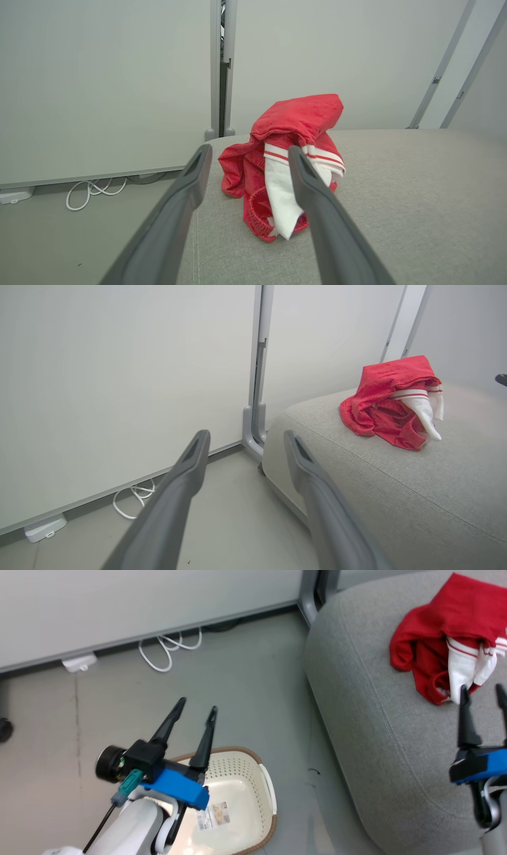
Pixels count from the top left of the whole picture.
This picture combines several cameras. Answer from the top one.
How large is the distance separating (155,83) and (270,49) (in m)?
0.397

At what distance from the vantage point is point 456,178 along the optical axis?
1.232 ft

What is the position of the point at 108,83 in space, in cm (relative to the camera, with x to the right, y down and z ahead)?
(-43.5, -17.6, 57.4)

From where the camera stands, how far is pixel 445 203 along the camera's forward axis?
1.010ft

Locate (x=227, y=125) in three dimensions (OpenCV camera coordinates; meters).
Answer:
(-0.102, -0.059, 0.772)

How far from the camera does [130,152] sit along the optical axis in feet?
2.303

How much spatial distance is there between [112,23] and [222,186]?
551mm

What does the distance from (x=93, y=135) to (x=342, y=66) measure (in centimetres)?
95.1

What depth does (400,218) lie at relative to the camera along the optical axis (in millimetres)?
273

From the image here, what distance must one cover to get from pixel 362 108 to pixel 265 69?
1.816 ft

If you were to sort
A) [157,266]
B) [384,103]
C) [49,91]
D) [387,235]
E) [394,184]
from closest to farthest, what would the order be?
1. [157,266]
2. [387,235]
3. [394,184]
4. [49,91]
5. [384,103]

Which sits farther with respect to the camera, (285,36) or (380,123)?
(380,123)

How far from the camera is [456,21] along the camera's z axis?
2.684ft

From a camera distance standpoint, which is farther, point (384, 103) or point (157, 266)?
point (384, 103)

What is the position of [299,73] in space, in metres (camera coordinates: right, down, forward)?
(0.184, -0.260, 0.744)

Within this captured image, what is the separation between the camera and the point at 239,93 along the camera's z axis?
0.716 meters

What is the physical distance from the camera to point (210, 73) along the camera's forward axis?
65.3cm

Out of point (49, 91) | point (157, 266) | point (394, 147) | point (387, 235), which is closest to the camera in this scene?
point (157, 266)

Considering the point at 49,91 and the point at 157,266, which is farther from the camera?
the point at 49,91

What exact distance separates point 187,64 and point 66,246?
2.169ft

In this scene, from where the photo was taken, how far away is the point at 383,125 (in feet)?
3.434

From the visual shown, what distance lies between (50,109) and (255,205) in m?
0.714

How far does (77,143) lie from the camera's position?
63.0cm
